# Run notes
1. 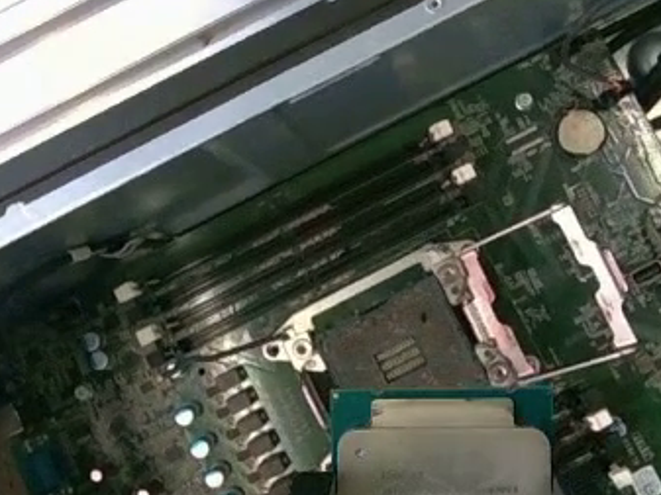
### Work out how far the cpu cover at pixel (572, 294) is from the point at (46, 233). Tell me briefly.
The distance is about 20.8 cm.

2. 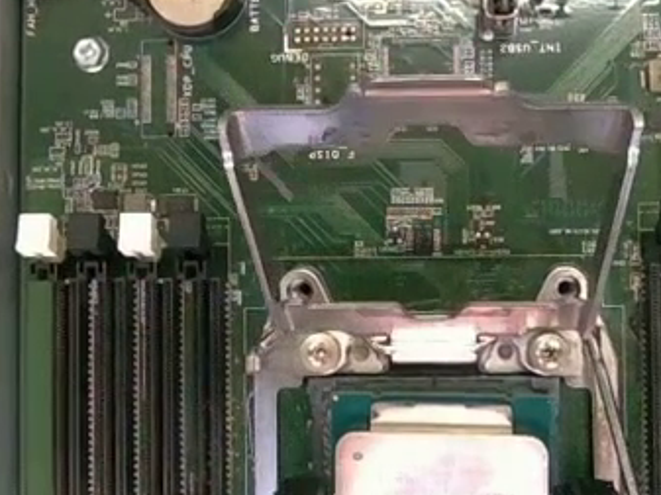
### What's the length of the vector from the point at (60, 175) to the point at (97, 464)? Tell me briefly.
Looks like 6.3 cm.

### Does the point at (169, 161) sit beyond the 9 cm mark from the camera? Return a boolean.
true

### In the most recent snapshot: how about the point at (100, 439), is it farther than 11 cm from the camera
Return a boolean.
true

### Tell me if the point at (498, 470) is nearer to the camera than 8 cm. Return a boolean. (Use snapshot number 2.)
false

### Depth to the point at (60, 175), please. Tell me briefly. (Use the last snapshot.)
Somewhere near 17.5 cm.

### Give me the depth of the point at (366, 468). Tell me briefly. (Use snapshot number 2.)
I'd estimate 16.0 cm.

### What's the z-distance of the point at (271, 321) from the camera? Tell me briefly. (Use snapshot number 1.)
About 34.1 cm.

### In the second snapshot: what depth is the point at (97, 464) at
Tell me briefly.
Looks like 17.3 cm.

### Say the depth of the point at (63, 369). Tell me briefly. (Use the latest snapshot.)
Depth: 17.3 cm.

